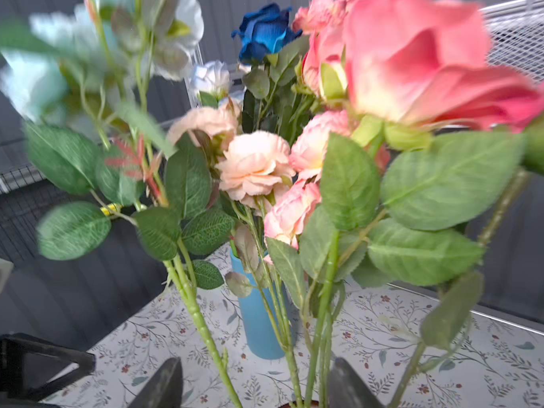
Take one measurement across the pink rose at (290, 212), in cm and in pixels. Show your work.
Real span ≈ 4.8 cm
Edge pixels: (278, 239), (305, 182)
Span in the image = √((305 - 278)² + (239 - 182)²) = 63 px
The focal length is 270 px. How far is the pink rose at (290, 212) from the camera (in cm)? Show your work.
Distance from the camera = focal length × real span / span in the image = 270 × 4.8 / 63 = 20.6 cm
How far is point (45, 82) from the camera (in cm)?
12.9
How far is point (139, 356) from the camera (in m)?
0.57
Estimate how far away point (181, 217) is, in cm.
17.4
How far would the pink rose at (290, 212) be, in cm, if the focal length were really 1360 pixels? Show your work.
Distance from the camera = focal length × real span / span in the image = 1360 × 4.8 / 63 = 103.6 cm
